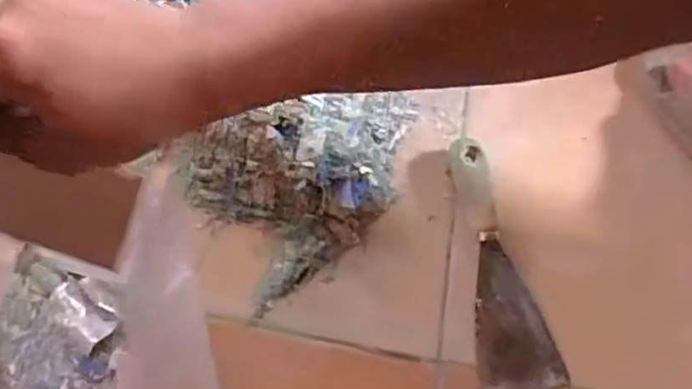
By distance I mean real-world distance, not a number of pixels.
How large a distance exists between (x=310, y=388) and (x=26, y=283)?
0.228 metres

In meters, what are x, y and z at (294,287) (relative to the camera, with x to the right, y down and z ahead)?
(-0.042, 0.075, 0.555)

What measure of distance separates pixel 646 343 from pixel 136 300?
0.386m

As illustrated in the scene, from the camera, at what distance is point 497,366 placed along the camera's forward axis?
54.3 cm

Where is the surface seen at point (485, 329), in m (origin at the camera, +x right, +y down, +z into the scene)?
(0.108, 0.105, 0.551)

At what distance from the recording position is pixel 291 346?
1.757ft

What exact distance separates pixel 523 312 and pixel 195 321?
0.264 m

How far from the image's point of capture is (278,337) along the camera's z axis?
0.537m

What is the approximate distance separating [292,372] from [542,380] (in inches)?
7.49

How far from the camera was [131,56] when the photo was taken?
249mm

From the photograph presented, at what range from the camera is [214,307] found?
538 mm

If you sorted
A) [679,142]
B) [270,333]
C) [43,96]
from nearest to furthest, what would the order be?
[43,96] < [270,333] < [679,142]

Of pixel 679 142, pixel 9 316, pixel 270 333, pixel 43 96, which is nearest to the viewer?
pixel 43 96

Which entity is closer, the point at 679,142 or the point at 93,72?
the point at 93,72

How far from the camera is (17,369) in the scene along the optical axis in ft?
1.507

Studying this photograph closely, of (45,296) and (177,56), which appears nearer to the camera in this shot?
(177,56)

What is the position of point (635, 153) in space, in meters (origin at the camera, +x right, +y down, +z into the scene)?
(0.253, -0.037, 0.625)

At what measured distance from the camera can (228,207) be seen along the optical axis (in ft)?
1.866

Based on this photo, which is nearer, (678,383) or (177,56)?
(177,56)

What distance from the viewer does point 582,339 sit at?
0.554m

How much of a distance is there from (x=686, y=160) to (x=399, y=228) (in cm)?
25.9

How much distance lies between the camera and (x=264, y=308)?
1.789ft

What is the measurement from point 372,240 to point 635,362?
218 mm
